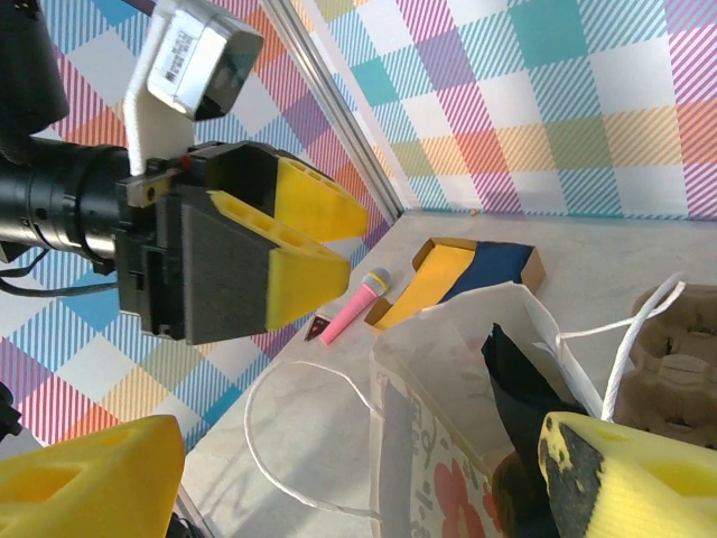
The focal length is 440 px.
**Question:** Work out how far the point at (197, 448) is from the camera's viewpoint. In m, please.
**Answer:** 0.785m

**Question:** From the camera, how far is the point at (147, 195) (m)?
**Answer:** 0.179m

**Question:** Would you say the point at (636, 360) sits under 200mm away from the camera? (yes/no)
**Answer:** No

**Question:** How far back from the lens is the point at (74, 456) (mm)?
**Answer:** 72mm

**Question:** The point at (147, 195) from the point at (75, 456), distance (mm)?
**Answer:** 129mm

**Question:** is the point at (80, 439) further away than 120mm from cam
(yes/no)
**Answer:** No

